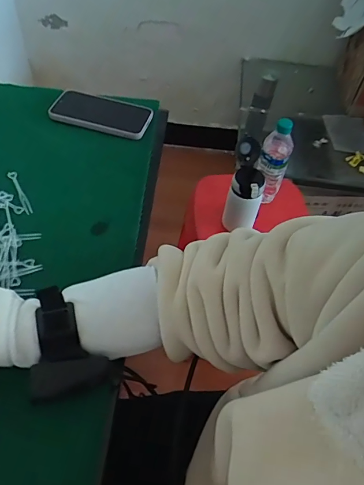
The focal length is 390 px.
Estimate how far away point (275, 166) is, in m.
0.869
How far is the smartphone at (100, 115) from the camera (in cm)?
64.5
